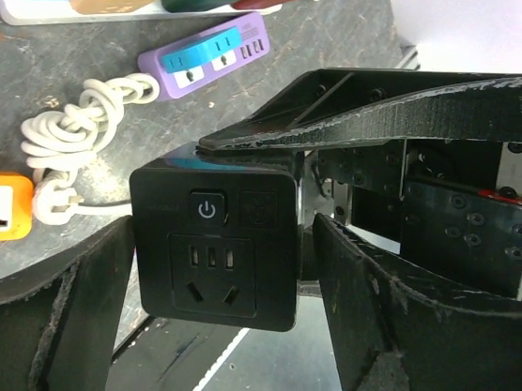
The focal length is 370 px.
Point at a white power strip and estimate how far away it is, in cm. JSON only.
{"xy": [20, 10], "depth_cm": 26.6}
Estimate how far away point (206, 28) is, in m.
0.41
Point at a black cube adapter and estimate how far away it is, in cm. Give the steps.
Pixel: (216, 232)
Edge pixels: (135, 237), (297, 237)
Size in the image = 297 - 135 = 162 px
True size ≈ 5.8 cm
Distance from the camera = focal length × true size / size in the image = 370 × 5.8 / 162 = 13.2 cm
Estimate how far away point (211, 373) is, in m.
0.46
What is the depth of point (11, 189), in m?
0.27
